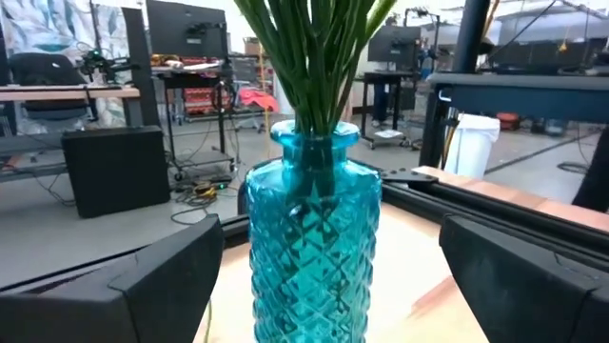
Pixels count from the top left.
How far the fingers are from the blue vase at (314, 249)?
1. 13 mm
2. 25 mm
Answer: 1
